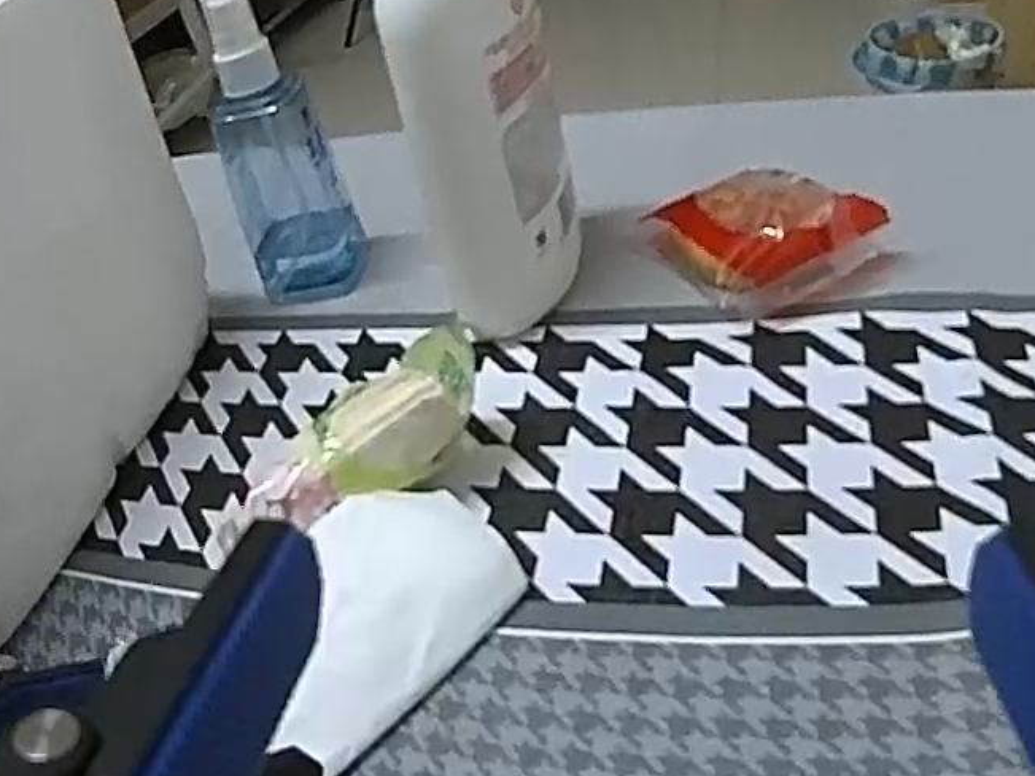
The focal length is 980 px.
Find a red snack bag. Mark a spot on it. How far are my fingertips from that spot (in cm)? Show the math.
Where the fingertips would meet: pixel (651, 540), depth ≈ 12.9 cm
Red snack bag: pixel (760, 240), depth ≈ 32.7 cm
Forward = object depth - fingertip depth = 32.7 - 12.9 = 19.8 cm
Right of the fingertips ≈ 3.9 cm
Down from the fingertips ≈ -4.7 cm
Distance = √(forward² + right² + down²) = √(19.8² + 3.9² + (-4.7)²) = 20.7 cm
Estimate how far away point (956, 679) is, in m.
0.207
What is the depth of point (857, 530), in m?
0.250
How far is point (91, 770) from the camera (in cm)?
6.7
